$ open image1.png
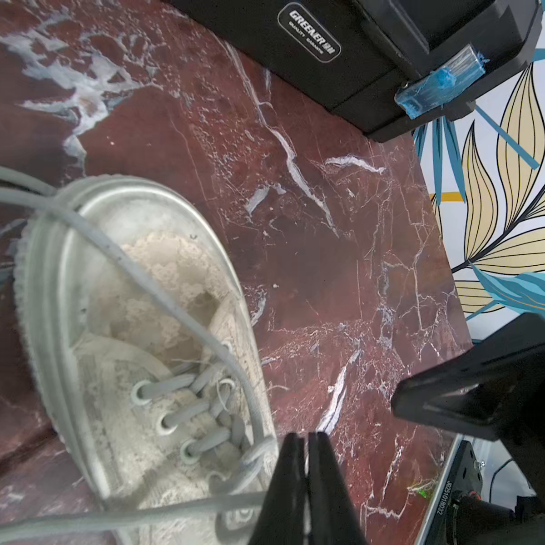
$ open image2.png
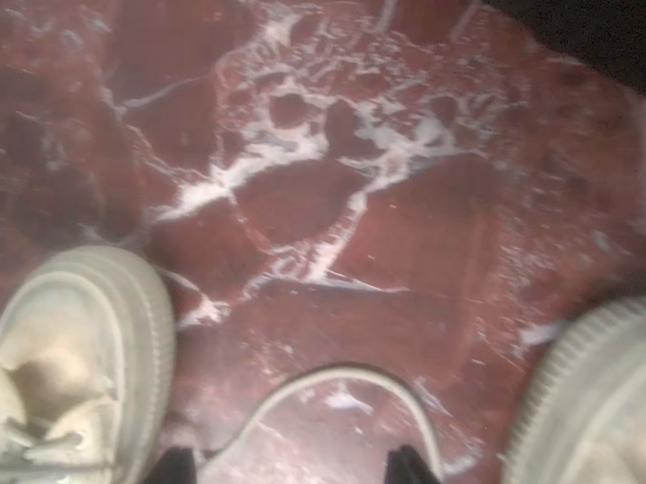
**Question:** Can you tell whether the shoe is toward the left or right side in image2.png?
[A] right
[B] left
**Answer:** B

